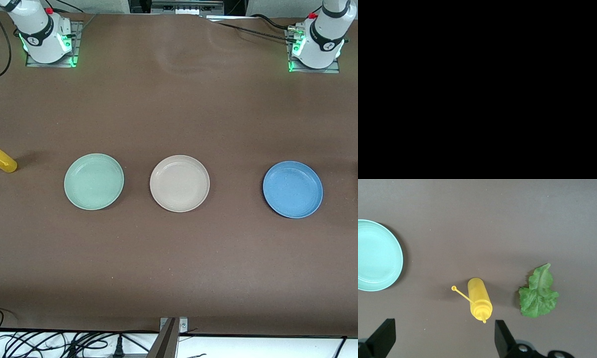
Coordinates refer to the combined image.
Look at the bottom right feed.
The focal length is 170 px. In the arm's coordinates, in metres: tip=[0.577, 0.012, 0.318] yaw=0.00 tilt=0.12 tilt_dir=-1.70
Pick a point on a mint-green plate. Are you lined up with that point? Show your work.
Mint-green plate: at (366, 255)
Spot straight below the gripper: (454, 256)
Offset right in the image ≈ -0.248 m
Offset up in the image ≈ 0.007 m
Image right, in the arm's axes = (cos(yaw), sin(yaw)) = (cos(0.00), sin(0.00)) = (1.000, 0.000)
Image up, in the arm's axes = (-sin(yaw), cos(yaw)) = (0.000, 1.000)
Move = offset right * image right + offset up * image up = -0.248 * (1.000, 0.000) + 0.007 * (0.000, 1.000) = (-0.248, 0.007) m
Target = tip + move = (0.577, 0.012) + (-0.248, 0.007) = (0.329, 0.019) m
Distance to move = sqrt((-0.248)^2 + 0.007^2) = 0.248 m
Lined up (within 0.02 m)? 0.248 >= 0.02, so no
